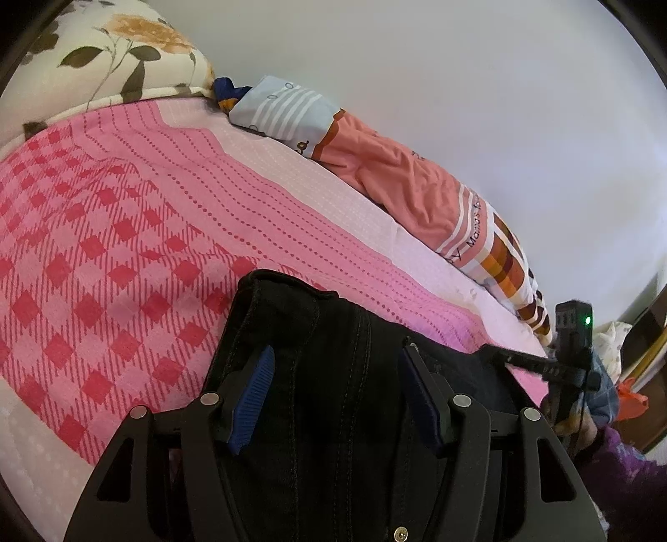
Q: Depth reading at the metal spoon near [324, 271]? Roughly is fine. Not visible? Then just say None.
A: None
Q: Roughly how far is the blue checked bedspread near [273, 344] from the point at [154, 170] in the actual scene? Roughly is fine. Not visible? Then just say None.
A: None
